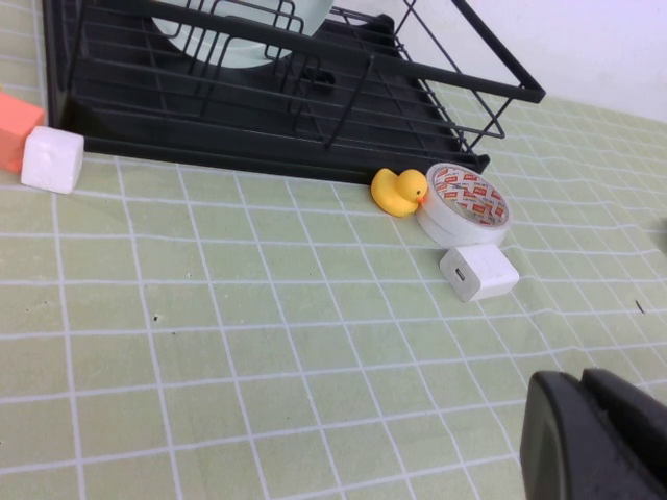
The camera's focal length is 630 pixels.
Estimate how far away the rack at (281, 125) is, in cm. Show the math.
Actual size ≈ 43.9 cm
Opposite edges: (49, 91), (543, 91)
Size in the image = 543 - 49 = 494 px
Depth = focal length × actual size / size in the image = 630 × 43.9 / 494 = 56.0 cm
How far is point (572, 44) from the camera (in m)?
0.96
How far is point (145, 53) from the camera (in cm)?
56.6
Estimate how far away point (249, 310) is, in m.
0.45
